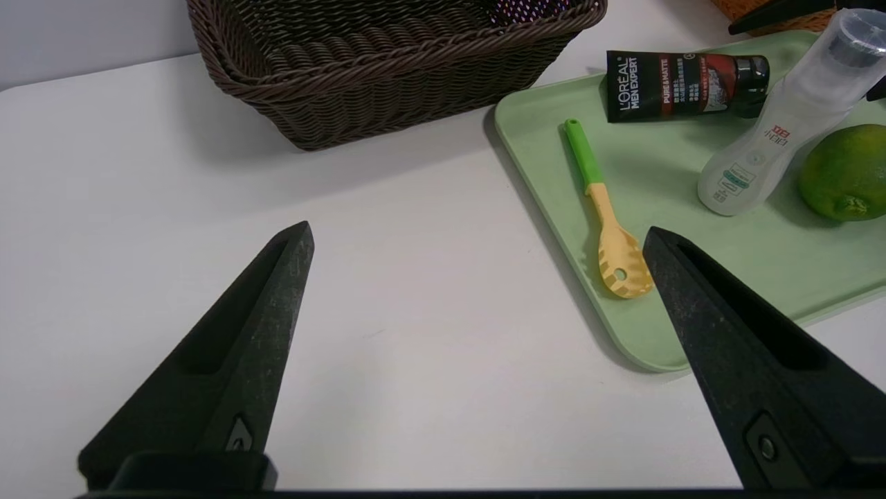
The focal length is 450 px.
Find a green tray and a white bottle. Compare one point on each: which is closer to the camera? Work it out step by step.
Green tray: at (807, 258), depth ≈ 33.8 cm
White bottle: at (813, 98), depth ≈ 25.7 cm
Compare the depths: 25.7 < 33.8
Closer to the camera: white bottle
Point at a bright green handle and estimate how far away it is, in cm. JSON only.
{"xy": [592, 174], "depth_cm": 35.6}
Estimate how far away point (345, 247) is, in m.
0.336
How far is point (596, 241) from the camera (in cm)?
33.9
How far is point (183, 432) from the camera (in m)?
0.063
